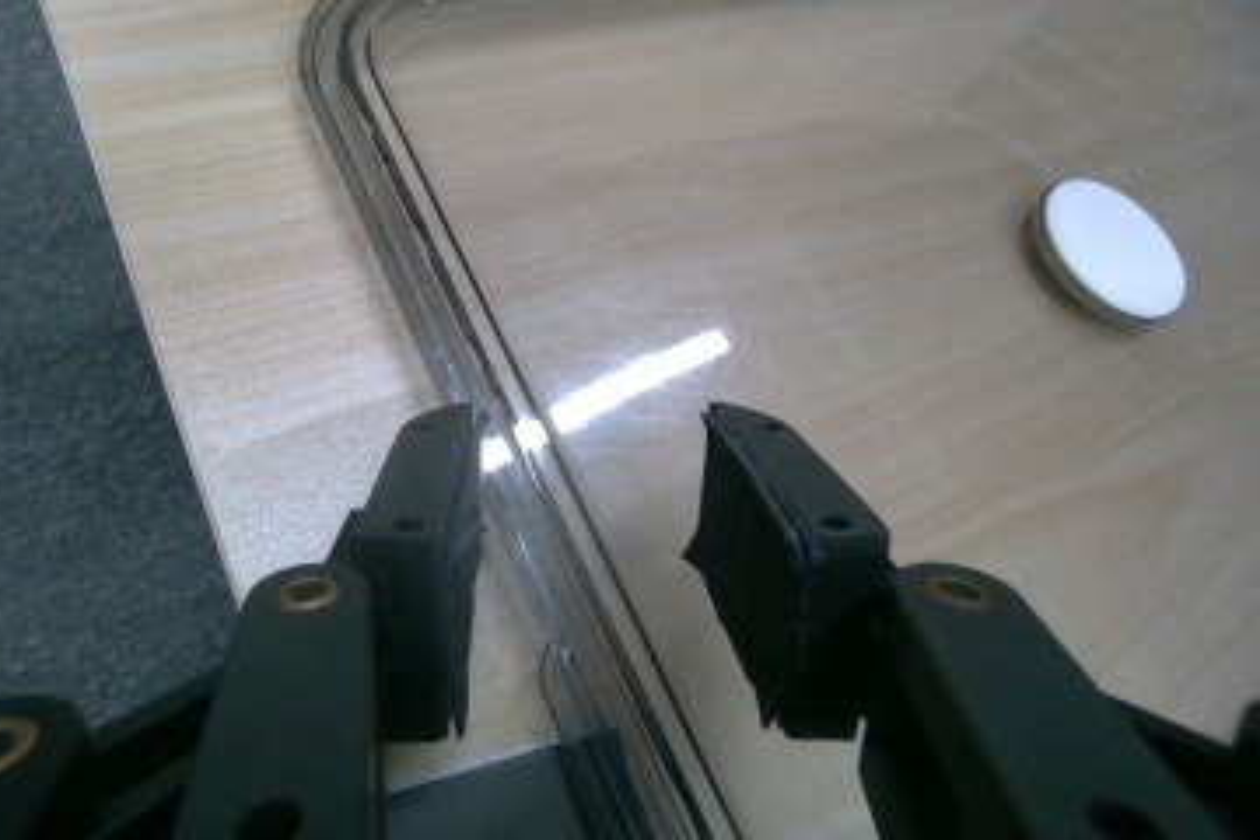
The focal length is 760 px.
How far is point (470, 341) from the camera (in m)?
0.122
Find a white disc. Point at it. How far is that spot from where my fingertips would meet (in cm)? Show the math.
Where the fingertips would meet: pixel (584, 470), depth ≈ 11.4 cm
White disc: pixel (1104, 243), depth ≈ 16.1 cm
Forward = object depth - fingertip depth = 16.1 - 11.4 = 4.7 cm
Right of the fingertips ≈ 11.5 cm
Down from the fingertips ≈ -4.5 cm
Straight-line distance = √(forward² + right² + down²) = √(4.7² + 11.5² + (-4.5)²) = 13.2 cm
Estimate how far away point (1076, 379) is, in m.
0.151
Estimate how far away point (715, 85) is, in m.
0.159
